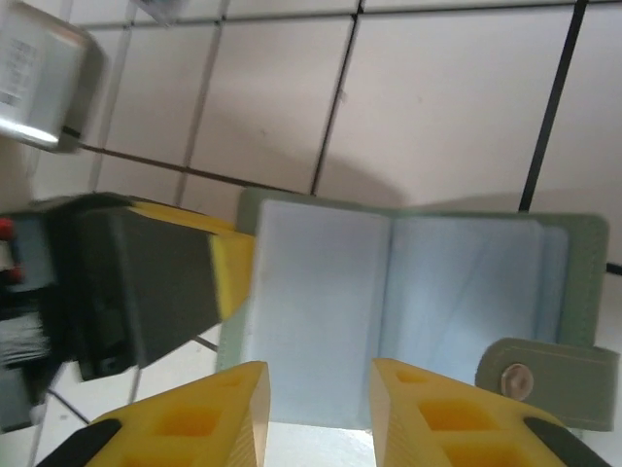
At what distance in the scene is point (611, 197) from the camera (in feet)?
0.469

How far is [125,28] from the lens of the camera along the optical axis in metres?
0.300

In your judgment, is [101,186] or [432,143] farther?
[101,186]

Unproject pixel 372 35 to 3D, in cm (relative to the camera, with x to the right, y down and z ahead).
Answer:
(3.2, -10.4, 19.6)

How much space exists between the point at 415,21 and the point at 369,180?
0.262 feet

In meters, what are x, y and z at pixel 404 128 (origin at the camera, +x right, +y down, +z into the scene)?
(0.045, -0.052, 0.184)

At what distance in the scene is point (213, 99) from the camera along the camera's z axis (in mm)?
248

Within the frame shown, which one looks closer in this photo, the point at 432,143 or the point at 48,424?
the point at 432,143

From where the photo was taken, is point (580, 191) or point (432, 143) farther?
point (432, 143)

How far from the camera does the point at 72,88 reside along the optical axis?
0.411ft

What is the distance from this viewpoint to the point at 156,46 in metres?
0.280

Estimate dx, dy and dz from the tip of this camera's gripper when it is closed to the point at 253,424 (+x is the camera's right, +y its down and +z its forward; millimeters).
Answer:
(-13, 2, -19)

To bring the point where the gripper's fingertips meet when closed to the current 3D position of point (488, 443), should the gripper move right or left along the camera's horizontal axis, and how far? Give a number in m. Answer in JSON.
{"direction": "right", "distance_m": 0.025}

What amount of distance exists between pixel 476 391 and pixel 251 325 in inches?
4.16

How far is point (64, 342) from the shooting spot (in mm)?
125

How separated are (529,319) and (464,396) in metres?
0.070

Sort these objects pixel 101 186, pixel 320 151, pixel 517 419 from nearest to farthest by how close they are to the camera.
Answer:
1. pixel 517 419
2. pixel 320 151
3. pixel 101 186

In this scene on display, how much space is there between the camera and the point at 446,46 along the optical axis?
17.7cm

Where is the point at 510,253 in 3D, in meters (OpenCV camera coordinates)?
(0.068, 0.005, 0.129)

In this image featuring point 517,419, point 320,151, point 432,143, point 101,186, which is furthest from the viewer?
point 101,186

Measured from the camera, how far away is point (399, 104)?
0.186 m

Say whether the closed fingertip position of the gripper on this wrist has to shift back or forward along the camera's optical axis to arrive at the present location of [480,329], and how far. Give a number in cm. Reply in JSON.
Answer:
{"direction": "forward", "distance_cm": 4.2}

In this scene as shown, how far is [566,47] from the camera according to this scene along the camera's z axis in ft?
0.505

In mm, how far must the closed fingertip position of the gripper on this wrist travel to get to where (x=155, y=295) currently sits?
63

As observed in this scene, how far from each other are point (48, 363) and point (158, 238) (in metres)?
0.055

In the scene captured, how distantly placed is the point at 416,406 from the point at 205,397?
3.9cm

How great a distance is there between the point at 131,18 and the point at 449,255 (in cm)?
30.4
